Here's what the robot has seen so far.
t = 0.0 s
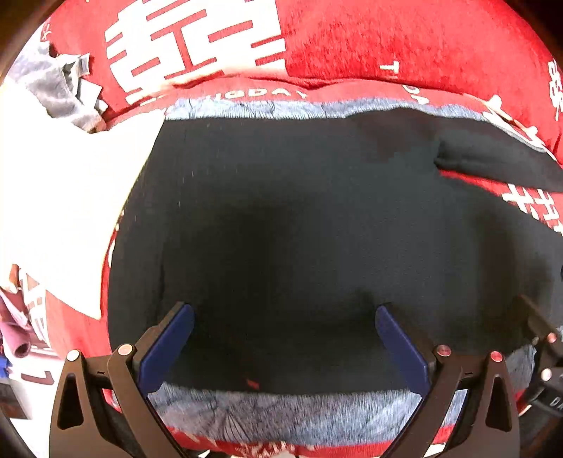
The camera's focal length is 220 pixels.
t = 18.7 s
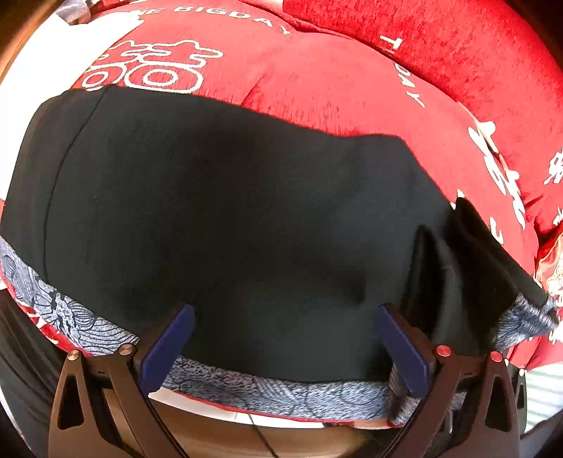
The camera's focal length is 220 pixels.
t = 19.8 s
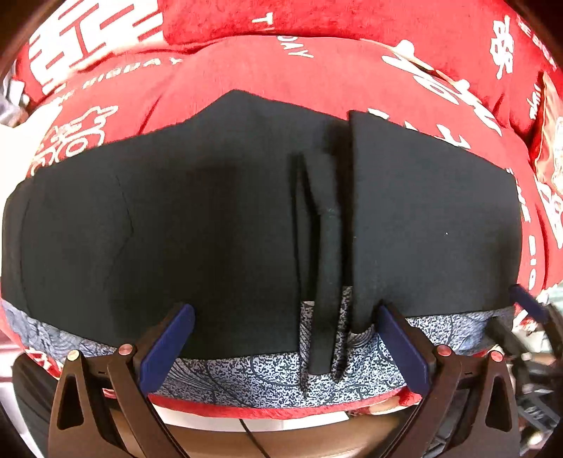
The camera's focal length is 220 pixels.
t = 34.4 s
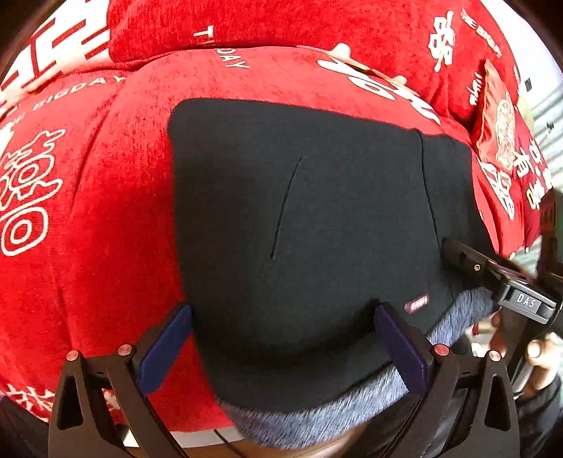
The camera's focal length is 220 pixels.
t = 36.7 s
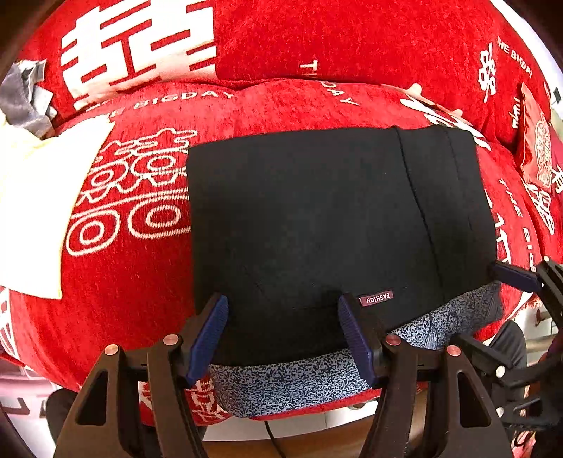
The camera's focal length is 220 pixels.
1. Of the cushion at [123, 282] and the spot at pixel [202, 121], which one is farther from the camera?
The spot at pixel [202, 121] is deeper.
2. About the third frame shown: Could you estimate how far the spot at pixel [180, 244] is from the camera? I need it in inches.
The camera is 4.7 inches from the spot at pixel [180, 244].
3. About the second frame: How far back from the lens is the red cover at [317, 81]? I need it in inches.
It's about 7.1 inches away.
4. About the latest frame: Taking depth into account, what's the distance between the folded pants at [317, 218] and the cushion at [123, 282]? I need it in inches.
Straight line: 6.8 inches.
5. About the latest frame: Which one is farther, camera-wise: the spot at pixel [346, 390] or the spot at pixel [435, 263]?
The spot at pixel [435, 263] sits farther back.
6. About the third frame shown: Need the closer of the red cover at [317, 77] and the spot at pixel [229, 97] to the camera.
The spot at pixel [229, 97], I think.
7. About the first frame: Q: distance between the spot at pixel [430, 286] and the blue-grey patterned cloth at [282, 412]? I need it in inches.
Somewhere around 4.9 inches.
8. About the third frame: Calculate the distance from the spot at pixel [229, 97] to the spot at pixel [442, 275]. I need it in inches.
Looks like 7.3 inches.
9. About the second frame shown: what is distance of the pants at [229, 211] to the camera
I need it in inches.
Roughly 4.5 inches from the viewpoint.
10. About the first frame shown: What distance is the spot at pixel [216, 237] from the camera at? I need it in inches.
Approximately 5.8 inches.
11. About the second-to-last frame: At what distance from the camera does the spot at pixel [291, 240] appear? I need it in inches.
Its depth is about 4.4 inches.
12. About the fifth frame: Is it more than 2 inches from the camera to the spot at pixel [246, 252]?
yes
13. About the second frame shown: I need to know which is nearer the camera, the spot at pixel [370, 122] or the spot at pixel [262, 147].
the spot at pixel [262, 147]
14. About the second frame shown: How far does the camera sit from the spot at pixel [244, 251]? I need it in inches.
Depth: 4.5 inches.
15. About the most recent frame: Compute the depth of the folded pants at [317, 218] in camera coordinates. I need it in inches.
It's roughly 5.4 inches from the lens.
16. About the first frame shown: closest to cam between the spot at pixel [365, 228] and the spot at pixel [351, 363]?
Going with the spot at pixel [351, 363].
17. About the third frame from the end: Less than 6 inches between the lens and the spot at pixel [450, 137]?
no
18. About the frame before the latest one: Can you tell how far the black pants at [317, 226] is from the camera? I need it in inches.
Approximately 4.6 inches.
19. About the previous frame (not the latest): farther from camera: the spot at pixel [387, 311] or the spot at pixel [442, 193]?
The spot at pixel [442, 193].
